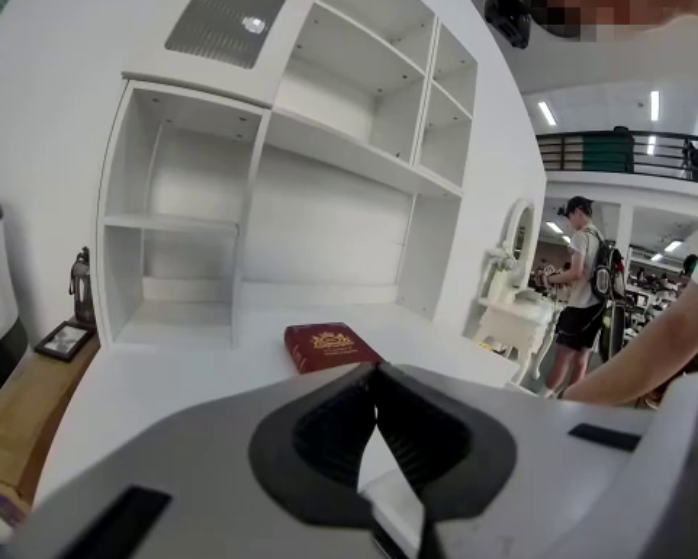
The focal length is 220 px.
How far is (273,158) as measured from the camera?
0.61 m

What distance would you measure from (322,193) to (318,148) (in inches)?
7.49

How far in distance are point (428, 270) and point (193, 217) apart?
84.1 centimetres

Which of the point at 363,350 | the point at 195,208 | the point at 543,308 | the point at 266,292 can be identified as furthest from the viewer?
the point at 543,308

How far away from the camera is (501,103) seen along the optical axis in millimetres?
1015

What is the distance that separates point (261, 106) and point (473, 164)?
115.1 centimetres

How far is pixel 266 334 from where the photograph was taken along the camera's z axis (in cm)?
54.2

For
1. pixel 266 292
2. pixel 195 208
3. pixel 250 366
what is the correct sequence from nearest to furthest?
pixel 250 366 < pixel 195 208 < pixel 266 292

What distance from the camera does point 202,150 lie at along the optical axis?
496 mm

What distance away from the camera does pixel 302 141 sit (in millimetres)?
500

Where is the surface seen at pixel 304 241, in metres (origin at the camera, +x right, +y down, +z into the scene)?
(-0.156, -0.128, 0.741)

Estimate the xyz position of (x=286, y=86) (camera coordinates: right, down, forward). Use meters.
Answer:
(-0.207, -0.586, 0.520)

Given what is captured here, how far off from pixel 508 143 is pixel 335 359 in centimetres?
177.3

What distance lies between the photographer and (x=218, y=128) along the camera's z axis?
42.1 cm

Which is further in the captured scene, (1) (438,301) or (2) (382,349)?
(1) (438,301)

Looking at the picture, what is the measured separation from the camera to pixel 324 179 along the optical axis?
70.4 cm

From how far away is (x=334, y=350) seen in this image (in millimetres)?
460

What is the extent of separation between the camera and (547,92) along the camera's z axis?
233.7 cm

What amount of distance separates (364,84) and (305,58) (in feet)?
0.73

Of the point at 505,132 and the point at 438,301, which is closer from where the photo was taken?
the point at 438,301

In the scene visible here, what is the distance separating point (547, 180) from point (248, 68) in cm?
446.9

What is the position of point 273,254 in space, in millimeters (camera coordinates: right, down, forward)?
(-249, -79, 705)

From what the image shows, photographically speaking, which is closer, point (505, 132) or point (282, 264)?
point (282, 264)
